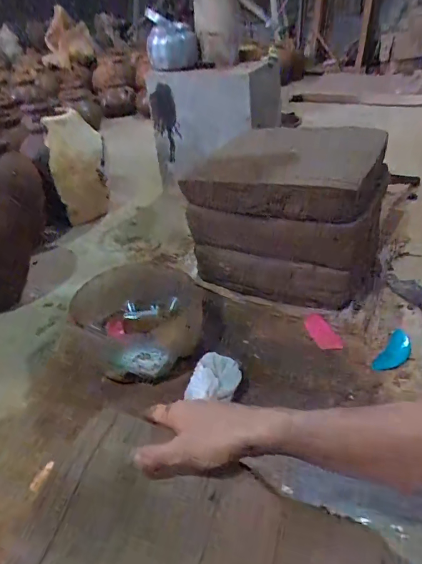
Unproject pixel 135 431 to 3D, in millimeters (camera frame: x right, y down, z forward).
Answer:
(-87, 172, 470)

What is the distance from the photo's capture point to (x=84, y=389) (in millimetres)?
724

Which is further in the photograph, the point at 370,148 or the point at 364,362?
the point at 370,148

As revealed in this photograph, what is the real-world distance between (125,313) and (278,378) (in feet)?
1.133

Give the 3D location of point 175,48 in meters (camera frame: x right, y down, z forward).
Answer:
(-0.123, -0.800, 1.397)

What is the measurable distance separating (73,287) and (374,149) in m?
0.896

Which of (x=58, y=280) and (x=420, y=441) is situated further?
(x=58, y=280)

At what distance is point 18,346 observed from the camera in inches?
33.77

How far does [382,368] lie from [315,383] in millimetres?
121

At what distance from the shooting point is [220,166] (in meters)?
0.970

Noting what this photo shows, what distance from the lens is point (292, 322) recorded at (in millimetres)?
861

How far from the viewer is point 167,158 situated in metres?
1.411

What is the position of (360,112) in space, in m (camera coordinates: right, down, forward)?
(0.840, -0.956, 2.291)

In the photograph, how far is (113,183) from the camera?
1387 mm

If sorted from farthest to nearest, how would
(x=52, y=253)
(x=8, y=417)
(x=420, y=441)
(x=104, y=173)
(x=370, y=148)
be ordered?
(x=104, y=173) → (x=52, y=253) → (x=370, y=148) → (x=8, y=417) → (x=420, y=441)

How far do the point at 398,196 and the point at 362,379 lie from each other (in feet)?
2.637

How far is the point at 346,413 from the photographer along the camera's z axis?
1.198 ft

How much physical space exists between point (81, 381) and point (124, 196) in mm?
838

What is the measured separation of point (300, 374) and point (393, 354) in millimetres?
172

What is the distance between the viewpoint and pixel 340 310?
0.843m

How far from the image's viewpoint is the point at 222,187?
78.0 cm

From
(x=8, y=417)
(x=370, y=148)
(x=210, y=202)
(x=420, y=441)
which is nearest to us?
(x=420, y=441)

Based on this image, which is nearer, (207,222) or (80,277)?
(207,222)
